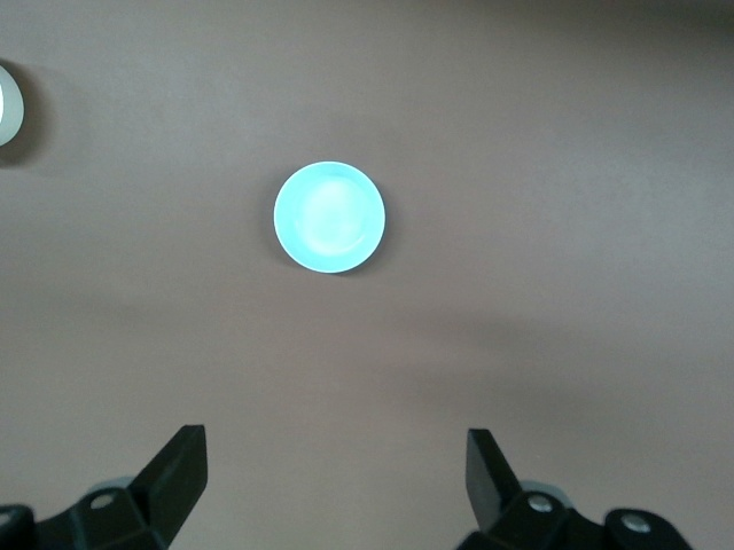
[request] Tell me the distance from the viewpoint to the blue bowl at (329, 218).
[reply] It's roughly 518 mm from the lens.
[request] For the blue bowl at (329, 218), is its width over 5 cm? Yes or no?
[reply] Yes.
